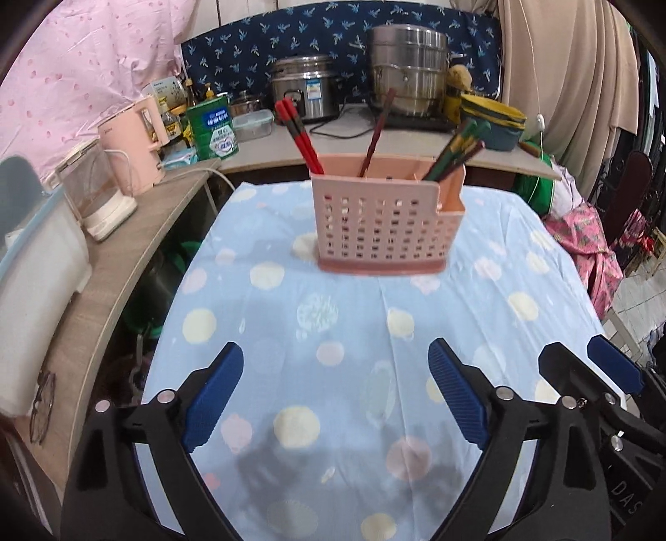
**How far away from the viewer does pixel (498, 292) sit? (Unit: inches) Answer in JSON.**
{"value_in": 12.2}

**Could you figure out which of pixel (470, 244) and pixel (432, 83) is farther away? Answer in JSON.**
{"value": "pixel (432, 83)"}

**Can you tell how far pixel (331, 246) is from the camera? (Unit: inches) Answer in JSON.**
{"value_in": 13.0}

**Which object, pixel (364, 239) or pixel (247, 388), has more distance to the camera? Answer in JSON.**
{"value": "pixel (364, 239)"}

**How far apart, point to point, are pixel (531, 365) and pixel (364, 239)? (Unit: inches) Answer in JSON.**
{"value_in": 10.8}

